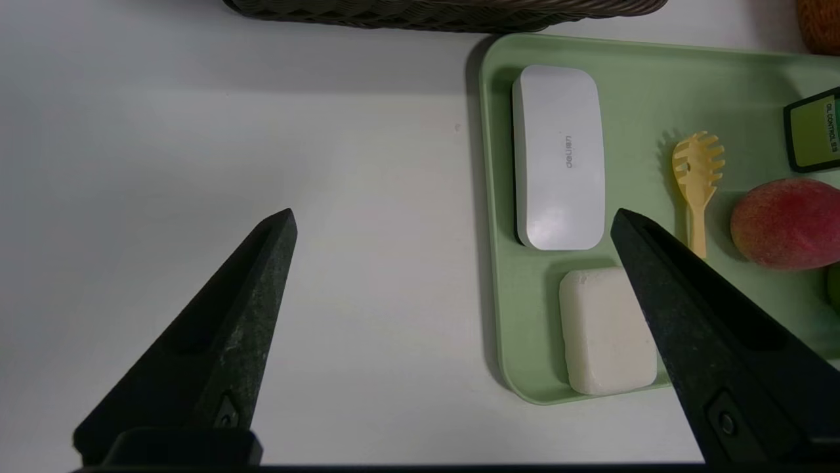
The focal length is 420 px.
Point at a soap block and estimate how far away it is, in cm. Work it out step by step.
Position in the image: (611, 347)
Opposite edges: (600, 268), (615, 392)
Size in pixels = √((615 - 600)² + (392 - 268)²) = 125 px
True size ≈ 8.5 cm
Distance from the camera = focal length · true size / size in pixels = 420 · 8.5 / 125 = 28.6 cm
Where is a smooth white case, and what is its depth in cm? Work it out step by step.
Position in the image: (558, 136)
Opposite edges: (556, 67), (562, 249)
Size in pixels = √((562 - 556)² + (249 - 67)²) = 182 px
True size ≈ 12.9 cm
Distance from the camera = focal length · true size / size in pixels = 420 · 12.9 / 182 = 29.8 cm
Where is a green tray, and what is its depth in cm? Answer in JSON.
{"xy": [678, 90], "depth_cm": 35.6}
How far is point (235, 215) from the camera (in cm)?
27.4
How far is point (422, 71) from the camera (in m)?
0.309
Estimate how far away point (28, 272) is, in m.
0.247
